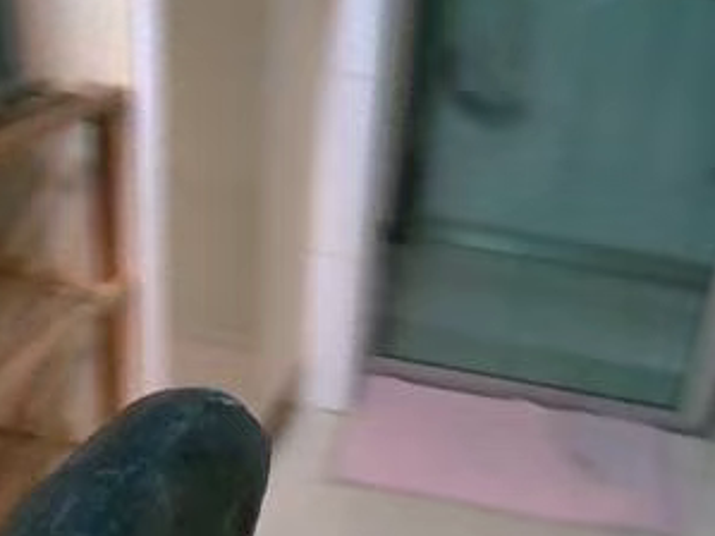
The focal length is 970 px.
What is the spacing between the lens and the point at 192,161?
0.93 metres

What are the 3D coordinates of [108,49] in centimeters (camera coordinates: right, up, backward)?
(-20.6, 18.3, -86.3)

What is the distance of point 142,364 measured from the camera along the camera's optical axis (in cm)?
95.0

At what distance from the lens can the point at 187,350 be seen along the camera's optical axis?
3.268ft

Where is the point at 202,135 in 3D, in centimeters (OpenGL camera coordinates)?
(-14.1, 12.2, -93.3)

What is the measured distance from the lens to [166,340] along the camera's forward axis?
3.114 feet

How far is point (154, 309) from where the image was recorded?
3.055 feet

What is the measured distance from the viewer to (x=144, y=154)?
879 millimetres

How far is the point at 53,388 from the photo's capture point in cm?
86.0

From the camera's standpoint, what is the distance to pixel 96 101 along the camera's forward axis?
0.81m

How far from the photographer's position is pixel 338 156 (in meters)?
1.30

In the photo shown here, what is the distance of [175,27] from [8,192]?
0.667 ft

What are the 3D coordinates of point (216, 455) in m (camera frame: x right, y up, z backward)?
(-0.013, -0.017, -0.088)
